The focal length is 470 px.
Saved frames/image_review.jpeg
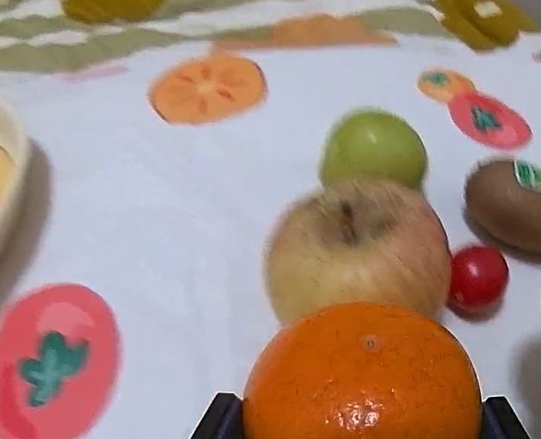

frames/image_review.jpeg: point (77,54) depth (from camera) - 715 mm
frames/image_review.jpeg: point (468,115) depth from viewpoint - 296 mm
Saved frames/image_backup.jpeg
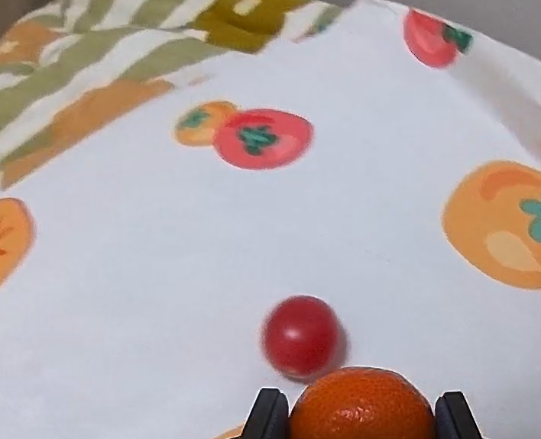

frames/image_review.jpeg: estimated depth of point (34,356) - 196 mm
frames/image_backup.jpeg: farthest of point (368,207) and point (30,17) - point (30,17)
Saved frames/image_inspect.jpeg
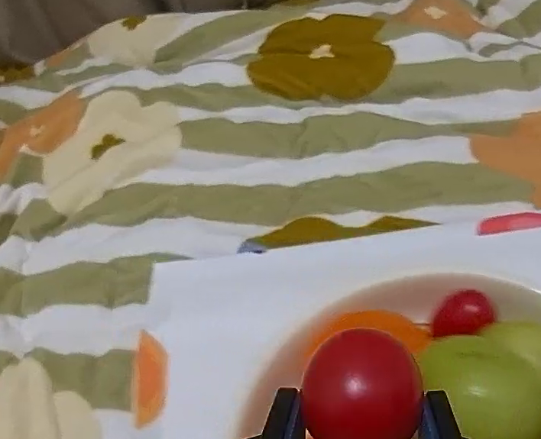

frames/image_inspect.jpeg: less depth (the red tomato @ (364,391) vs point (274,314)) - the red tomato @ (364,391)
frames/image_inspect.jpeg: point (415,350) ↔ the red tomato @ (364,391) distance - 84 mm
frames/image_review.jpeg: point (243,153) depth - 272 mm
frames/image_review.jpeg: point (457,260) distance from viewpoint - 194 mm
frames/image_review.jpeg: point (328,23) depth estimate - 702 mm
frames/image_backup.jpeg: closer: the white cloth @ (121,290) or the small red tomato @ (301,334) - the small red tomato
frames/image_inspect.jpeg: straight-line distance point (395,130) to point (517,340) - 527 mm
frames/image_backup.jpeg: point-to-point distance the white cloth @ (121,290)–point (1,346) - 76 mm
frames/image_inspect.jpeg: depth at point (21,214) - 673 mm
